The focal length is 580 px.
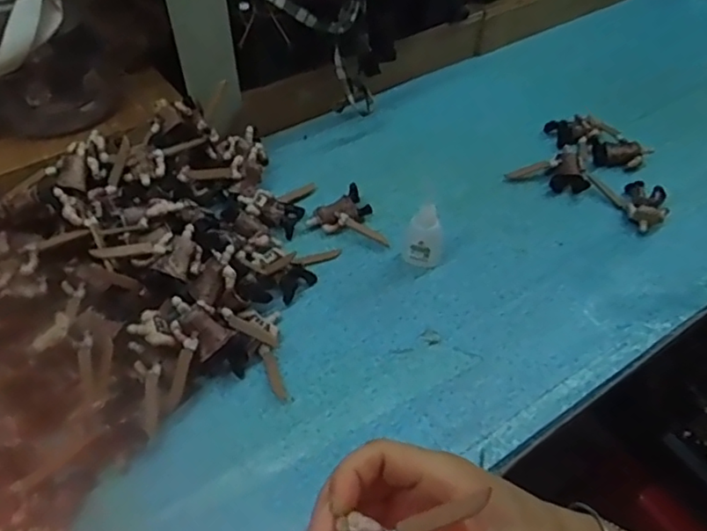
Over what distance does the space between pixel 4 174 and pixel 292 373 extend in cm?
31.5

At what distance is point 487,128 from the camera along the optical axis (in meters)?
0.691

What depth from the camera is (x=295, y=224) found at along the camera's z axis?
55.3 centimetres

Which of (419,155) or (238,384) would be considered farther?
(419,155)

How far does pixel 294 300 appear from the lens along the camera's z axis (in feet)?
1.635

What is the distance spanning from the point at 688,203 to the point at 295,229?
39.5cm

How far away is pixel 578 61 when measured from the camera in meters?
0.818

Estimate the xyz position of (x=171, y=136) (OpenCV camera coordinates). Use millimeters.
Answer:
(-167, -118, 534)

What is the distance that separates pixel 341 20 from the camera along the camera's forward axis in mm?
556

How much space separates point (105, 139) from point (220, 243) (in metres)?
0.149

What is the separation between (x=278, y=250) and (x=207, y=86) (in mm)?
173

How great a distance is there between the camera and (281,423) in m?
0.421

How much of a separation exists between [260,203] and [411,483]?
1.107 ft

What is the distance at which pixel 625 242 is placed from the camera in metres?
0.551

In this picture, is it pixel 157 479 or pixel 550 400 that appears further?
pixel 550 400

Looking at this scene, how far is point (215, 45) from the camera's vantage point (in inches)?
20.58

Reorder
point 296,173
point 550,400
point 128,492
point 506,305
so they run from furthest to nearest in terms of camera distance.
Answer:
point 296,173, point 506,305, point 550,400, point 128,492

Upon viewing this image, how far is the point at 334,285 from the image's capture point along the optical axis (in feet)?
1.665

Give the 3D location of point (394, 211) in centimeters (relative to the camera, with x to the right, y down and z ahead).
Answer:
(4.0, -5.3, 56.8)

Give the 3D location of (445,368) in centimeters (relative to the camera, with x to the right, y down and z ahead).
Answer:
(7.2, 8.1, 45.7)

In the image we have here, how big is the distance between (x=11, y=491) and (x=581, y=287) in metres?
0.457

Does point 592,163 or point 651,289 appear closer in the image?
point 651,289

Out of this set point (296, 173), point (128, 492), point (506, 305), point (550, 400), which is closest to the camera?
point (128, 492)
